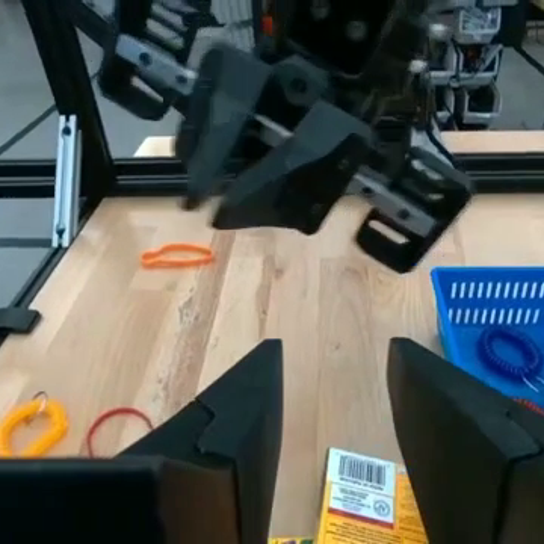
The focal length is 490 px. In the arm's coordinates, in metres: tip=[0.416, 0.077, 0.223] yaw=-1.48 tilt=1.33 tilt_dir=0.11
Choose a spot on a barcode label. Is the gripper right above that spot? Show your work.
Barcode label: pixel (360, 475)
Spot straight below the gripper: below the image
Gap right in the image ≈ 0.021 m
Gap up in the image ≈ 0.099 m
Image right, in the arm's axes = (cos(yaw), sin(yaw)) = (cos(-1.48), sin(-1.48)) = (0.091, -0.996)
Image up, in the arm's axes = (-sin(yaw), cos(yaw)) = (0.996, 0.091)
Move = gap right · image right + gap up · image up = 0.021 · (0.091, -0.996) + 0.099 · (0.996, 0.091) = (0.101, -0.012) m
Goal = tip + move = (0.416, 0.077) + (0.101, -0.012) = (0.517, 0.065) m
Length of the move = √(0.101² + (-0.012)²) = 0.102 m
Lined up (within 0.02 m)? 0.102 ≥ 0.02, so no
